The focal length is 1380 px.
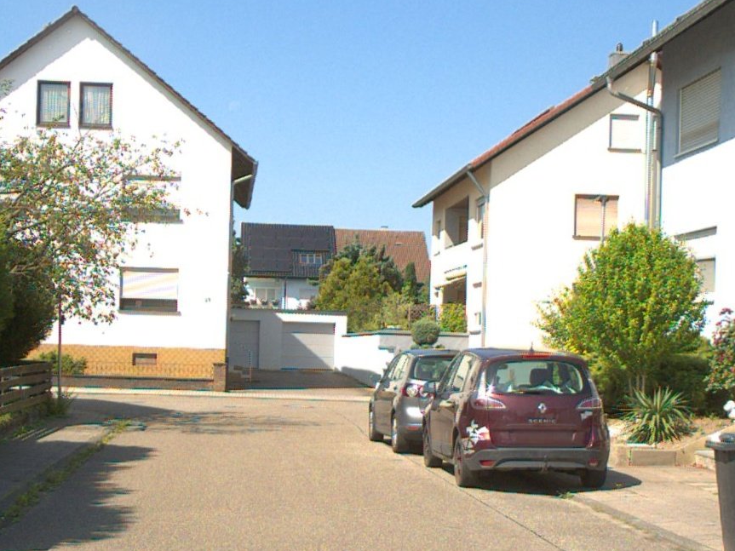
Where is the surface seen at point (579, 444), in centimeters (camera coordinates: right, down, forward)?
(245, 187, 1598)

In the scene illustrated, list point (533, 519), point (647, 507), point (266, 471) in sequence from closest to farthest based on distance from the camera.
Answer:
1. point (533, 519)
2. point (647, 507)
3. point (266, 471)

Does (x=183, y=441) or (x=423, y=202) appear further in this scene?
(x=423, y=202)

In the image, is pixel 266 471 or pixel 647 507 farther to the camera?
pixel 266 471

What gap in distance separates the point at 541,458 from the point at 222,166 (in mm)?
29534

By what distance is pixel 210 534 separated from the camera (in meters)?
11.2

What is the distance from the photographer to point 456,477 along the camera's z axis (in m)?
17.1

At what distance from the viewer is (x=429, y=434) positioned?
19.6 meters

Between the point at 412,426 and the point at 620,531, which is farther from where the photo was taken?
the point at 412,426

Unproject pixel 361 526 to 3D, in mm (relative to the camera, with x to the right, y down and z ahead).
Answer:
(-52, 2054, 11744)

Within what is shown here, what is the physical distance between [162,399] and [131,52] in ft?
43.6

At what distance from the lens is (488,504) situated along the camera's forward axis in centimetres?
1411

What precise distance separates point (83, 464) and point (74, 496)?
12.1ft

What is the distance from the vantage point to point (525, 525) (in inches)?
498

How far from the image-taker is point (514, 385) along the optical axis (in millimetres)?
16393

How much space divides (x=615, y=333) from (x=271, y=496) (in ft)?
28.8

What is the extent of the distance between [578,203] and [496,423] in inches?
1188

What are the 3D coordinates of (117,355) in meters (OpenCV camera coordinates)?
(-8.00, 2.43, 43.57)

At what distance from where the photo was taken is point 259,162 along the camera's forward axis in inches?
1723

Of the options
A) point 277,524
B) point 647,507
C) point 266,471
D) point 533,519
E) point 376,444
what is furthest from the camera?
point 376,444

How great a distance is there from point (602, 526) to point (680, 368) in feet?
32.5

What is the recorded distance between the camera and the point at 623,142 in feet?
150

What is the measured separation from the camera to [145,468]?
1697cm
